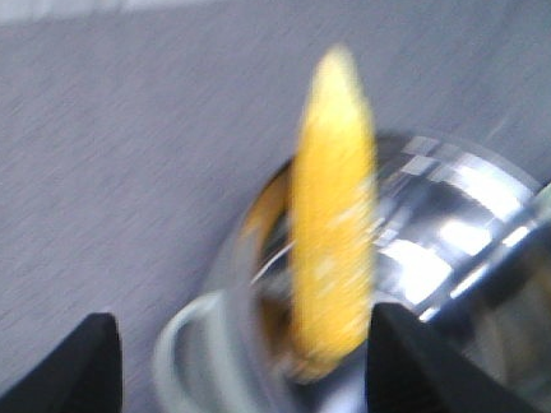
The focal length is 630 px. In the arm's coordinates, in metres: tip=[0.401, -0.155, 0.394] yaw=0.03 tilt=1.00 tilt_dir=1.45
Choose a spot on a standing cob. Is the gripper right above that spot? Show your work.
Standing cob: pixel (332, 244)
Going straight down, the gripper lands: below the image
Error right in the image ≈ 0.100 m
Error up in the image ≈ 0.136 m
Image right, in the arm's axes = (cos(yaw), sin(yaw)) = (cos(0.03), sin(0.03)) = (1.000, 0.030)
Image up, in the arm's axes = (-sin(yaw), cos(yaw)) = (-0.030, 1.000)
Move = error right × image right + error up × image up = 0.100 × (1.000, 0.030) + 0.136 × (-0.030, 1.000) = (0.096, 0.139) m
Goal = tip + move = (0.401, -0.155) + (0.096, 0.139) = (0.497, -0.016) m
Distance to move = √(0.096² + 0.139²) = 0.169 m
Lined up (within 0.02 m)? 0.169 ≥ 0.02, so no
